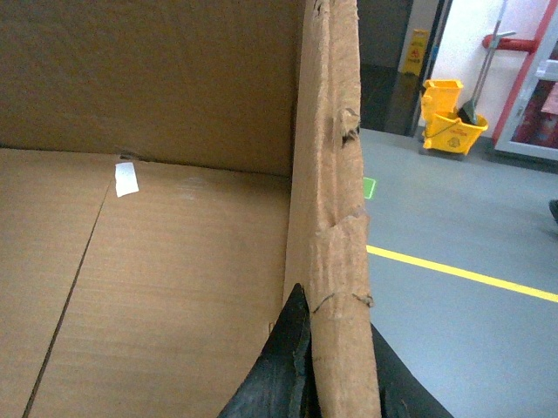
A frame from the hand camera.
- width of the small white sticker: 0.017 m
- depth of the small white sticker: 0.287 m
